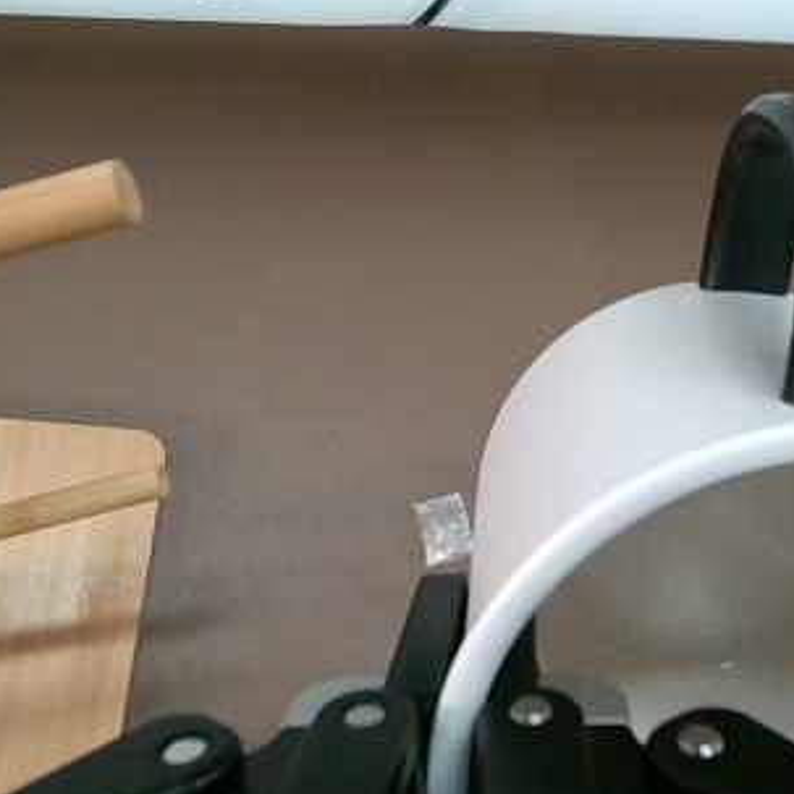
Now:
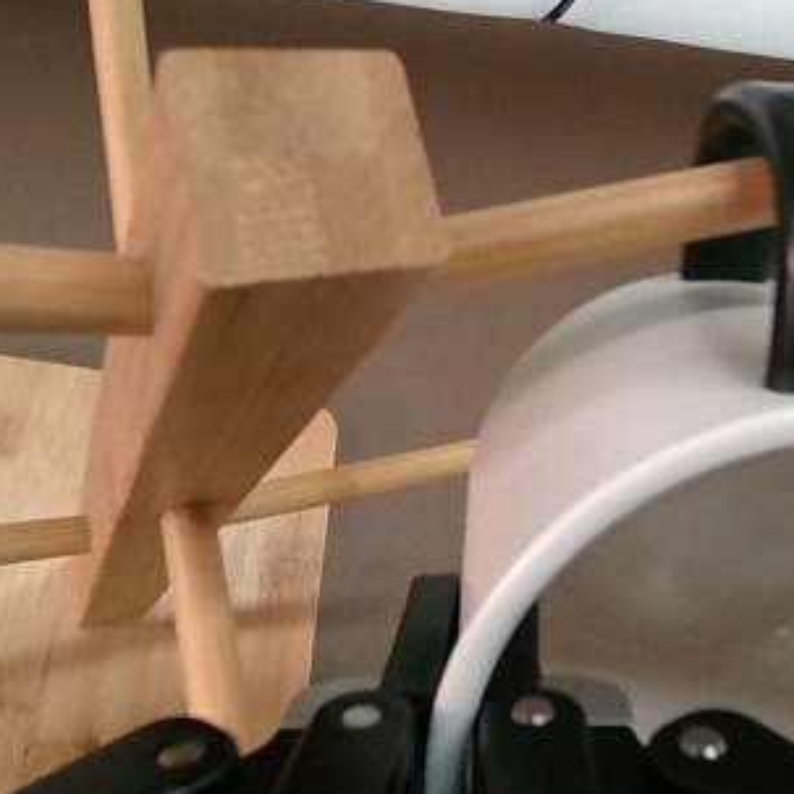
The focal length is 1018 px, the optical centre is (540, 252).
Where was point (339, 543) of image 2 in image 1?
[166, 562]
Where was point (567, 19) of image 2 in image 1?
[441, 21]
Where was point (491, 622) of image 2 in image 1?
moved
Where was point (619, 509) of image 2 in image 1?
moved
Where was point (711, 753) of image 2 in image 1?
on the gripper
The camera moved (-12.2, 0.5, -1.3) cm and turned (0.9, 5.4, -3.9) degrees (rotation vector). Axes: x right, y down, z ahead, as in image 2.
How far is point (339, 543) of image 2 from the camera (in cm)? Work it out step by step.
Match in image 1: (166, 562)
Lens distortion: small
Without the rotation = (166, 562) rotated by (-0.9, -5.4, 3.9) degrees = (29, 562)
Parallax in x = 29 - 339 = -310 px
Pixels from centre = 29 - 540 = -511 px
Depth = (focal length * move right - pixels from centre * move ahead) / parallax = (1018 * (-12.2) - (-511) * (-1.3)) / (-310) = (-12419.6 - 664.3) / (-310) = -13083.9 / (-310) = 42.2 cm
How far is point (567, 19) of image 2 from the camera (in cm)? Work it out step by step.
Match in image 1: (441, 21)
Lens distortion: small
Without the rotation = (441, 21) rotated by (-0.9, -5.4, 3.9) degrees = (359, 25)
Parallax in x = 359 - 567 = -208 px
Pixels from centre = 359 - 540 = -181 px
Depth = (focal length * move right - pixels from centre * move ahead) / parallax = (1018 * (-12.2) - (-181) * (-1.3)) / (-208) = (-12419.6 - 235.3) / (-208) = -12654.9 / (-208) = 60.8 cm
